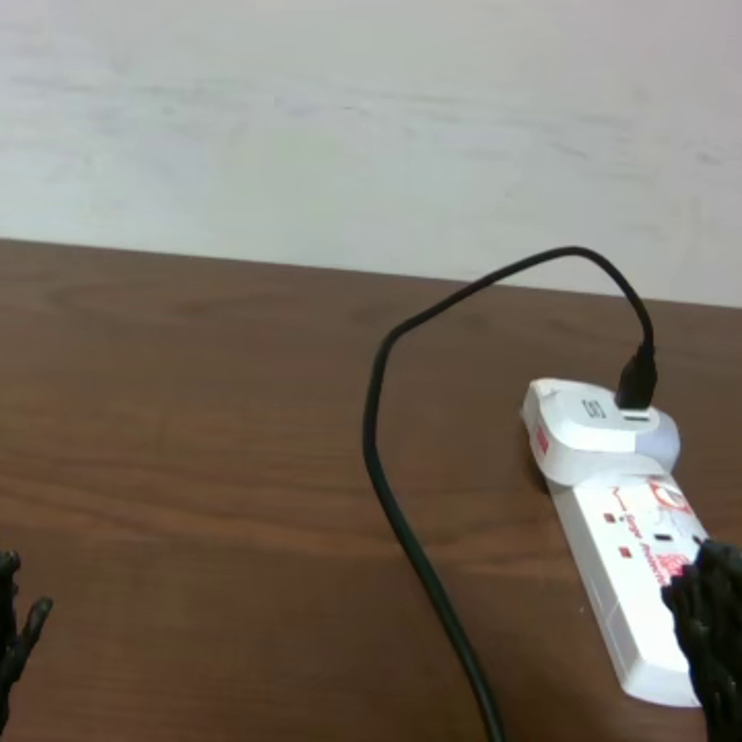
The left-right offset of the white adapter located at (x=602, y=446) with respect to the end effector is 13.1 cm right.
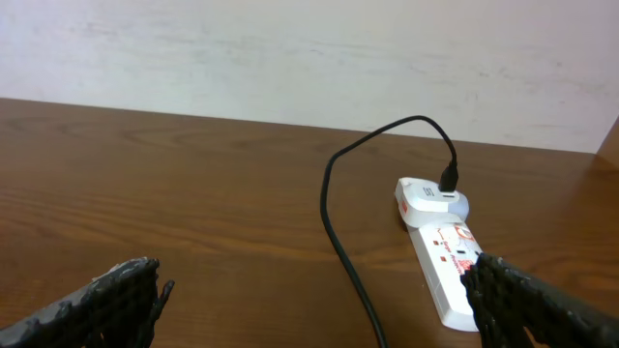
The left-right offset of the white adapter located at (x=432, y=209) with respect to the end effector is 13.1 cm right.
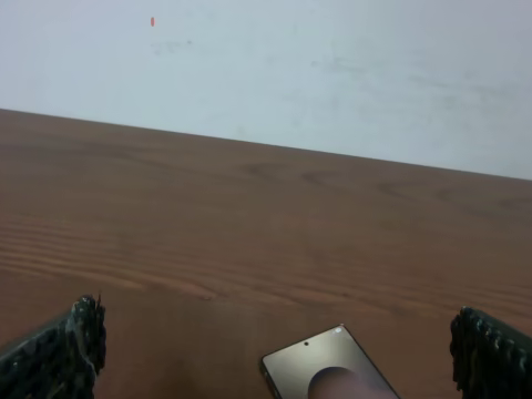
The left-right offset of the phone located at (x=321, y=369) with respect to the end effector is 2.6 cm right.
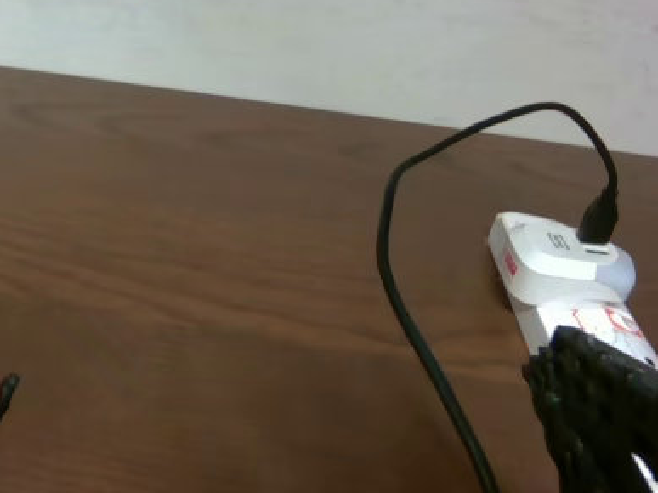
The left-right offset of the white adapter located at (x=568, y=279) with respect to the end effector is 18.2 cm right.
